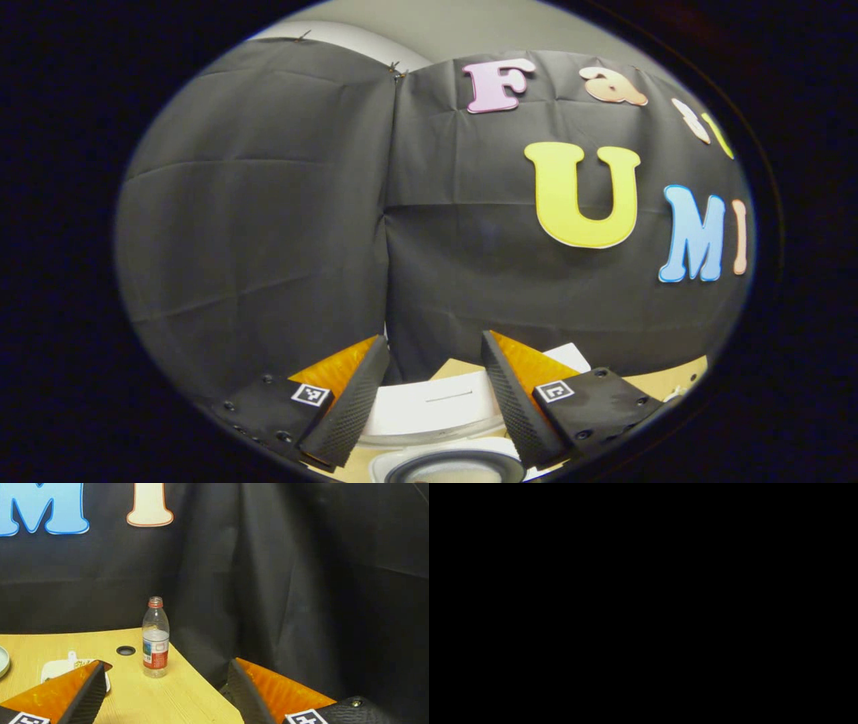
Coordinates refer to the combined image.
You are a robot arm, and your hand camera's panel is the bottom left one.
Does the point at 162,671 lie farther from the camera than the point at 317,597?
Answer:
Nope
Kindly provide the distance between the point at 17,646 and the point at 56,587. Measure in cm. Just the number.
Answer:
26.5
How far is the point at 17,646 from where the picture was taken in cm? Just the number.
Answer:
52.0
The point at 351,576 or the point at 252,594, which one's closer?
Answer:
point at 351,576
